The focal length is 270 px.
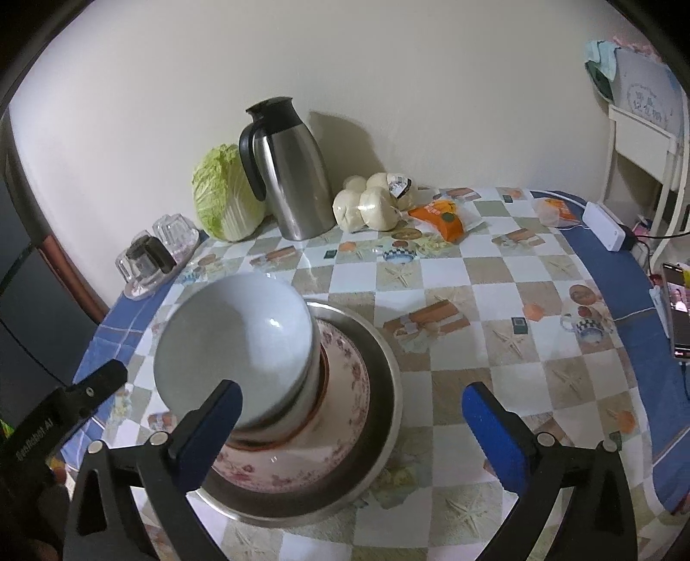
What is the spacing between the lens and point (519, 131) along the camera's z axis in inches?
15.26

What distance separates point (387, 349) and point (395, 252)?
0.729ft

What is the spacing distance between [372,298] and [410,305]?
53 mm

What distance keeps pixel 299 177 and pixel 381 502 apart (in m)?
0.478

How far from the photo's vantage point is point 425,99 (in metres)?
0.388

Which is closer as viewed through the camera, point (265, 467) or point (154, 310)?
point (265, 467)

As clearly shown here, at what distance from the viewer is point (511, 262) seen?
1.130 feet

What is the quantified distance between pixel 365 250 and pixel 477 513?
15.36 inches

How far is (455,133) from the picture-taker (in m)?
0.431

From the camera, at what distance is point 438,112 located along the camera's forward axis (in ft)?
1.328

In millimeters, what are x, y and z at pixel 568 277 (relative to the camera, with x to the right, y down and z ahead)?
(330, -40, 297)

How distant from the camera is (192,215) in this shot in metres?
0.636

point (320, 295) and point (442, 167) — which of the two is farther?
point (442, 167)

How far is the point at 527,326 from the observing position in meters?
0.270

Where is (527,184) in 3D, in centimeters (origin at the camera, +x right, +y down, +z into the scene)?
(41.3, -27.8, 46.8)

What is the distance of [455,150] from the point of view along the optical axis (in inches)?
18.05

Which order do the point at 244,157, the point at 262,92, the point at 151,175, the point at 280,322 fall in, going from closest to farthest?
1. the point at 280,322
2. the point at 244,157
3. the point at 262,92
4. the point at 151,175

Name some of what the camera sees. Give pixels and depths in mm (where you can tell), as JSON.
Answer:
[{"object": "round metal basin", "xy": [388, 380], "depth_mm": 211}, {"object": "flowered plate", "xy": [349, 376], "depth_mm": 239}, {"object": "orange packet", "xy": [446, 218], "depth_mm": 389}, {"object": "plain white bowl", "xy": [233, 337], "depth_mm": 185}, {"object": "white box", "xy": [604, 231]}, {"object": "phone", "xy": [679, 311]}]
